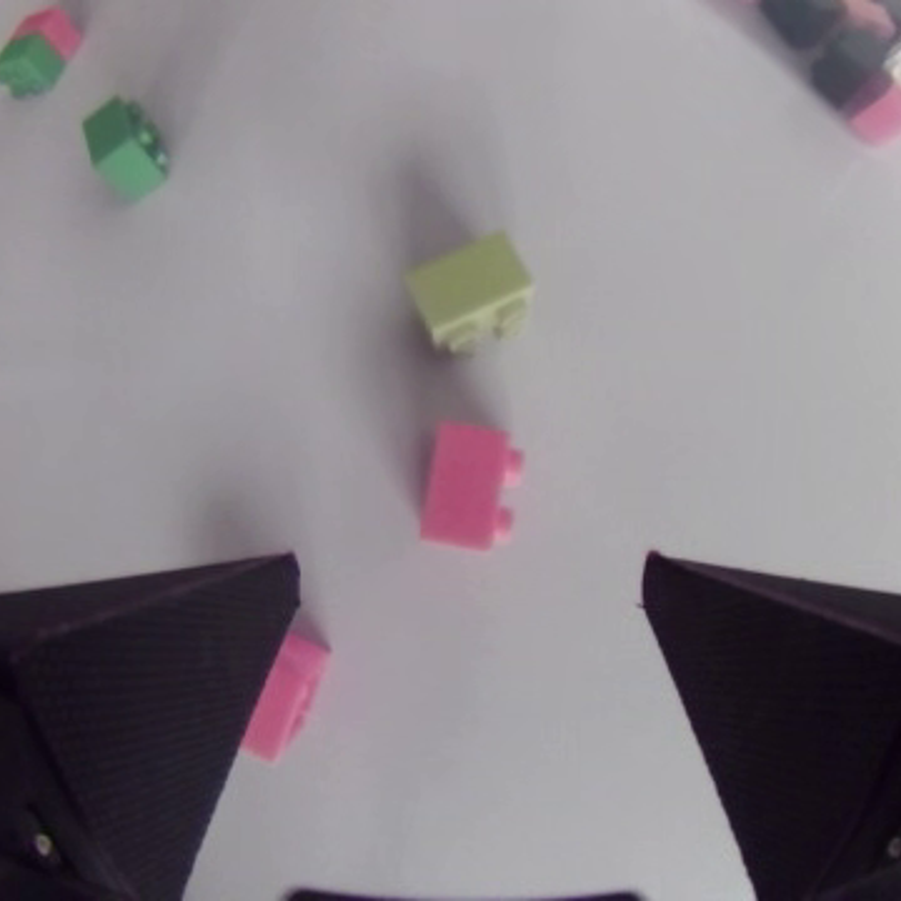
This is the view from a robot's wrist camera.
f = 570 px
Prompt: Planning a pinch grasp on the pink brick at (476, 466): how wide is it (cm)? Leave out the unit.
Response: 1.9

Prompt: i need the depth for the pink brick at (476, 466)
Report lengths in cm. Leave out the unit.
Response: 14.6

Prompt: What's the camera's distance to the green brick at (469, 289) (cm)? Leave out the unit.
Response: 15.3

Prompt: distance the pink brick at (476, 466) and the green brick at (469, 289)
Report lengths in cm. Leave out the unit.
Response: 4.8

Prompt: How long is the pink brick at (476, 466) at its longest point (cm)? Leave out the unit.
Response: 3.1

